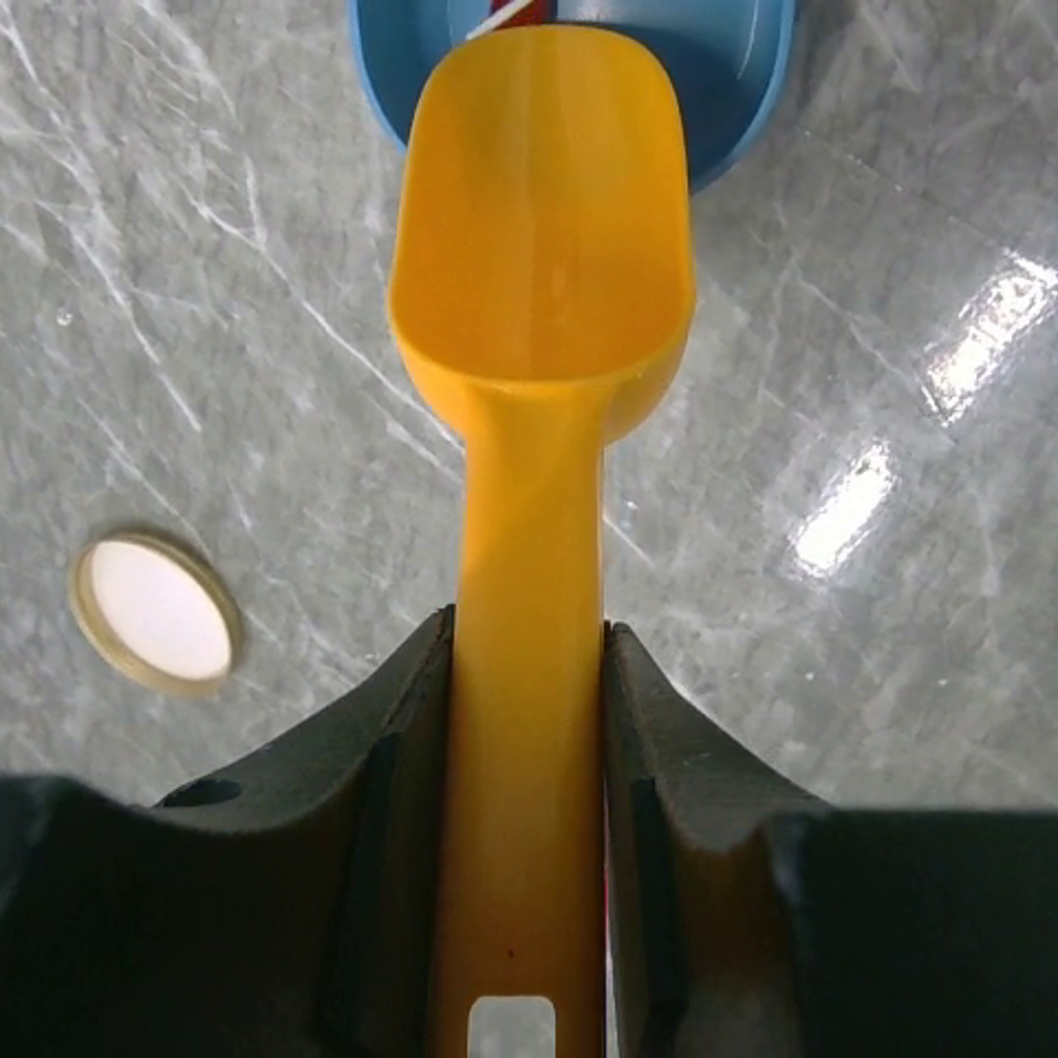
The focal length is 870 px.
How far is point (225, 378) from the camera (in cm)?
32.2
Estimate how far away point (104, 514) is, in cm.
37.9
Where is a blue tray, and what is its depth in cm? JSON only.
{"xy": [721, 49], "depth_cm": 20.6}
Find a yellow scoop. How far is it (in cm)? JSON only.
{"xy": [541, 298], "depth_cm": 13.6}
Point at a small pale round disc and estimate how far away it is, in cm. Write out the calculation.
Pixel: (159, 616)
Edges: (89, 544), (222, 677)
Size in pixels = √((222 - 89)² + (677 - 544)²) = 188 px
True size ≈ 8.4 cm
Distance = focal length × true size / size in pixels = 870 × 8.4 / 188 = 38.9 cm
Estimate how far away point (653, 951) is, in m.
0.064
